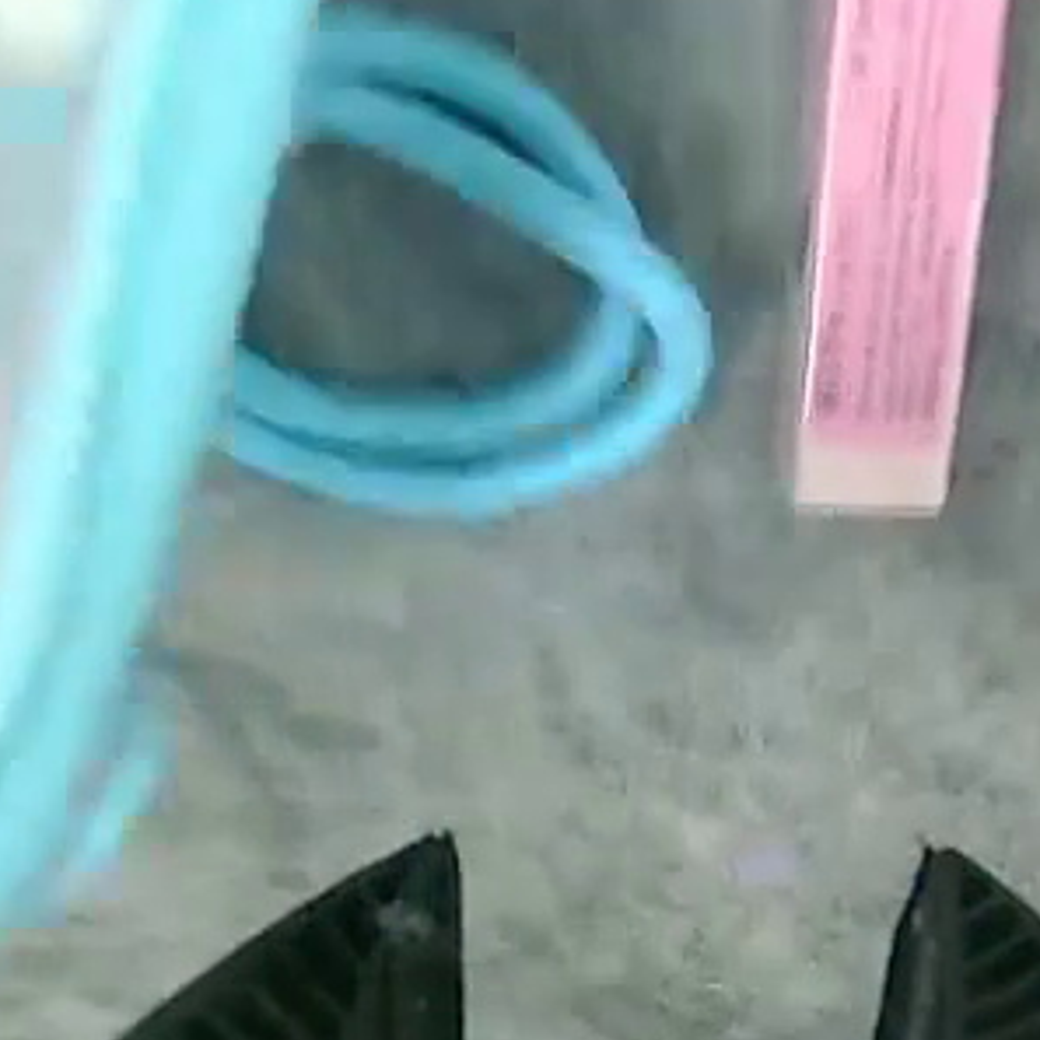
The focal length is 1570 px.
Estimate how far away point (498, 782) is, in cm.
18.6
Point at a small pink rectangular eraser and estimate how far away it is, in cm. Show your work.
Location: (919, 176)
Endpoints: (814, 174), (985, 195)
Apparent span = sqrt((985 - 814)^2 + (195 - 174)^2) = 172 px
Physical span: about 1.7 cm
Distance from the camera = focal length * physical span / apparent span = 1570 * 1.7 / 172 = 15.5 cm
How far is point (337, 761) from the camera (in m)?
0.185
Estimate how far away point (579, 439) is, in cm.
17.1
